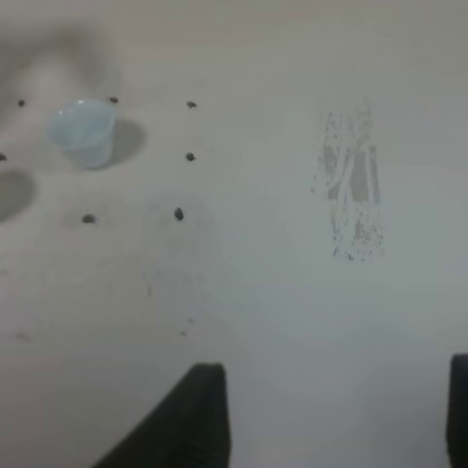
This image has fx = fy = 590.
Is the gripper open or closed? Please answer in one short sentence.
The gripper is open.

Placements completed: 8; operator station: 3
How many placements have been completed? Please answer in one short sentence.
8 placements have been completed.

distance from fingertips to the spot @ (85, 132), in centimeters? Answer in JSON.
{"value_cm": 44.3}

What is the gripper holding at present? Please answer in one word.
Nothing

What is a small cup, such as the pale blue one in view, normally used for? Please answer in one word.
Drinking

